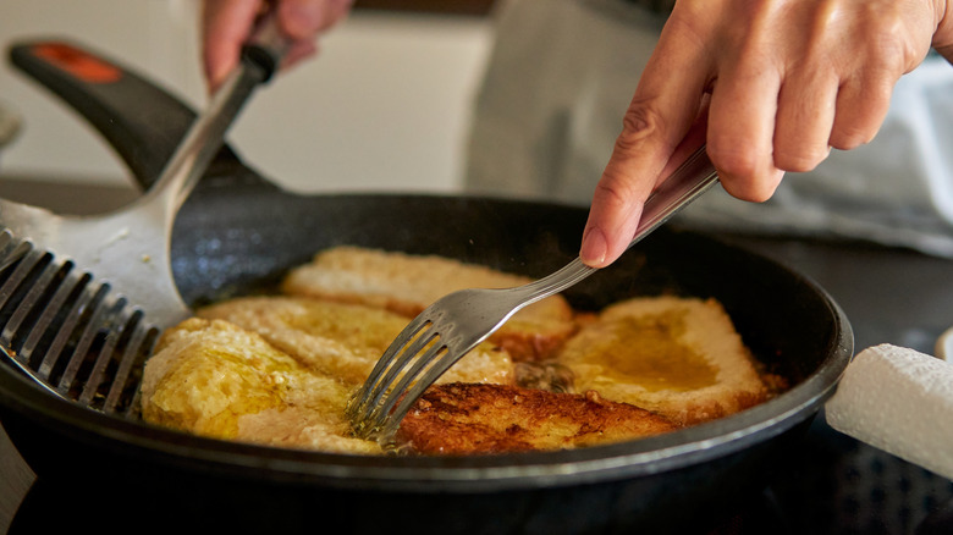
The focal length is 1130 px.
open gripper how much for the pan handle at (120,106)? Measure in meters. Just the number.

0.030

